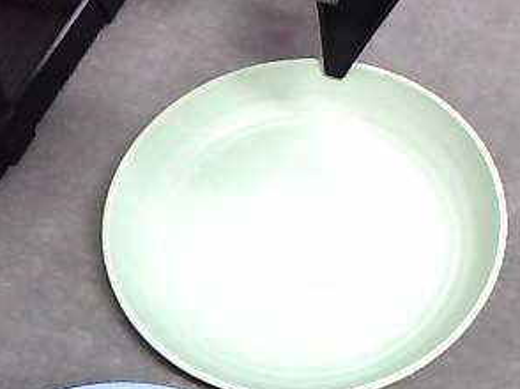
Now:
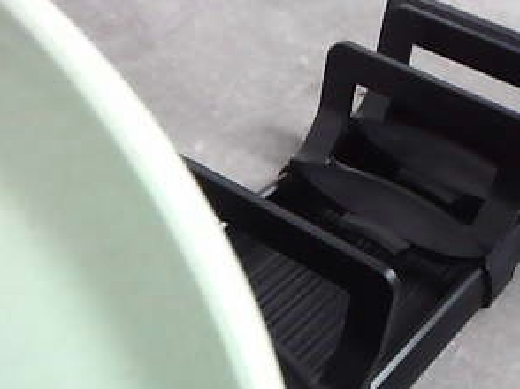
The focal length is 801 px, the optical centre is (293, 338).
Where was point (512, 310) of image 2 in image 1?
[130, 20]
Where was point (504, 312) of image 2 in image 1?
[125, 22]
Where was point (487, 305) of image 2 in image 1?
[110, 21]
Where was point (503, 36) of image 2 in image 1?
out of view
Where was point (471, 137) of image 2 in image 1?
out of view
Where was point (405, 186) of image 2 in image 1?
out of view
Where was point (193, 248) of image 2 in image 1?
out of view
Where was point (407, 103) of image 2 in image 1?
out of view
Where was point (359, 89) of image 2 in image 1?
out of view
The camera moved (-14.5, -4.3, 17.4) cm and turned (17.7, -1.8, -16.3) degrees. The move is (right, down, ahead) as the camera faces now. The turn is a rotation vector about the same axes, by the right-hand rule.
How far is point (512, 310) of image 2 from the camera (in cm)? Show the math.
Same point in image 1: (130, 20)
Lens distortion: small
Without the rotation = (130, 20) rotated by (-17.7, 1.8, 16.3) degrees = (222, 254)
Parallax in x = 222 − 512 = -290 px
Pixels from centre = 222 − 293 = -71 px
Depth = (focal length × move right − pixels from centre × move ahead) / parallax = (801 × (-14.5) − (-71) × 17.4) / (-290) = (-11614.5 − (-1235.4)) / (-290) = -10379.1 / (-290) = 35.8 cm
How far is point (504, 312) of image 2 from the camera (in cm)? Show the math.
Same point in image 1: (125, 22)
Lens distortion: small
Without the rotation = (125, 22) rotated by (-17.7, 1.8, 16.3) degrees = (217, 255)
Parallax in x = 217 − 504 = -287 px
Pixels from centre = 217 − 293 = -76 px
Depth = (focal length × move right − pixels from centre × move ahead) / parallax = (801 × (-14.5) − (-76) × 17.4) / (-287) = (-11614.5 − (-1322.4)) / (-287) = -10292.1 / (-287) = 35.9 cm
